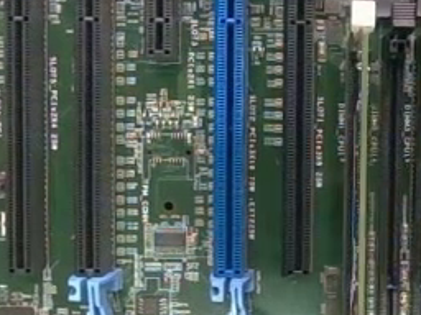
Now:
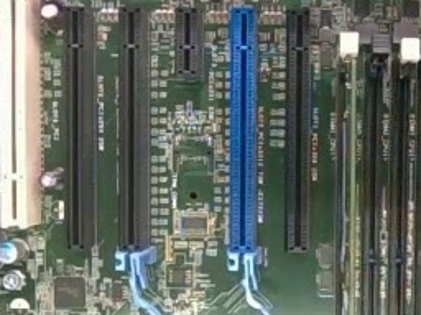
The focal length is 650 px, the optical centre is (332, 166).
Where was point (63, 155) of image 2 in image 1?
[5, 155]
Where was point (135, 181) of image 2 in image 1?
[96, 188]
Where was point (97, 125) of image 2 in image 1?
[50, 118]
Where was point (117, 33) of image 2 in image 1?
[73, 3]
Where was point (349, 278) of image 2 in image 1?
[361, 308]
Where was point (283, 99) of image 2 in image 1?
[280, 85]
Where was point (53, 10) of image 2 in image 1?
out of view
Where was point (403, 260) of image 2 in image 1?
out of view
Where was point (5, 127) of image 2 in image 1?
out of view
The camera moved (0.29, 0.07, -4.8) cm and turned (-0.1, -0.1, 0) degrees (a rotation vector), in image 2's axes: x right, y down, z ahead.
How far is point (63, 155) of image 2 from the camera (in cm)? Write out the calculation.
Match in image 1: (5, 155)
Lens distortion: small
With the camera's turn undone = (5, 155) rotated by (0.1, 0.1, 0) degrees = (6, 154)
Shift in x = 6 - 63 = -57 px
Pixels from centre = 6 - 332 = -326 px
Depth = (focal length · move right - pixels from centre · move ahead) / shift = (650 · 0.29 - (-326) · (-4.8)) / (-57) = (188.5 - 1564.8) / (-57) = -1376.3 / (-57) = 24.1 cm
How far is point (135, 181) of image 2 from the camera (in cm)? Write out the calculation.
Match in image 1: (96, 188)
Lens distortion: small
With the camera's turn undone = (96, 188) rotated by (0.1, 0.1, 0) degrees = (97, 187)
Shift in x = 97 - 135 = -38 px
Pixels from centre = 97 - 332 = -235 px
Depth = (focal length · move right - pixels from centre · move ahead) / shift = (650 · 0.29 - (-235) · (-4.8)) / (-38) = (188.5 - 1128) / (-38) = -939.5 / (-38) = 24.7 cm
